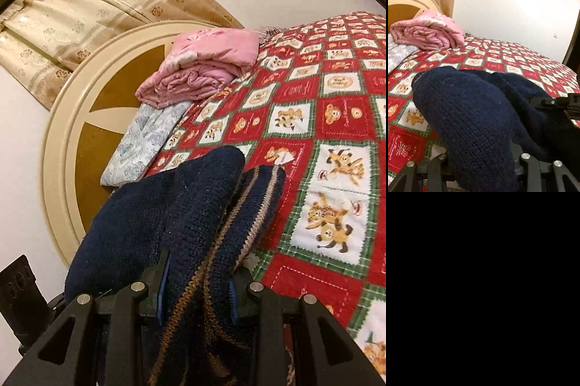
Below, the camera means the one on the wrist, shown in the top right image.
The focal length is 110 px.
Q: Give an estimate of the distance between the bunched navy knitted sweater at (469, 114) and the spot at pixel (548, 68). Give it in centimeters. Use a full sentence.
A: The actual distance between the bunched navy knitted sweater at (469, 114) and the spot at pixel (548, 68) is close to 90.6 cm.
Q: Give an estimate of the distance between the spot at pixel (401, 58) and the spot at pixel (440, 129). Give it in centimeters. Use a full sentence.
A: The actual distance between the spot at pixel (401, 58) and the spot at pixel (440, 129) is close to 52.7 cm.
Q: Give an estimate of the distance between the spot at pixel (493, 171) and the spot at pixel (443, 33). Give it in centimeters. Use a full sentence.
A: The actual distance between the spot at pixel (493, 171) and the spot at pixel (443, 33) is close to 69.7 cm.
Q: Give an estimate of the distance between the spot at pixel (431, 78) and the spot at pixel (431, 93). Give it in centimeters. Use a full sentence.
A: The actual distance between the spot at pixel (431, 78) and the spot at pixel (431, 93) is close to 1.6 cm.
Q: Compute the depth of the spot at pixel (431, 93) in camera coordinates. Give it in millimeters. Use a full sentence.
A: The range from the camera to the spot at pixel (431, 93) is 86 mm.
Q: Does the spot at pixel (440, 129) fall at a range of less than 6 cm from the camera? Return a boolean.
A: false
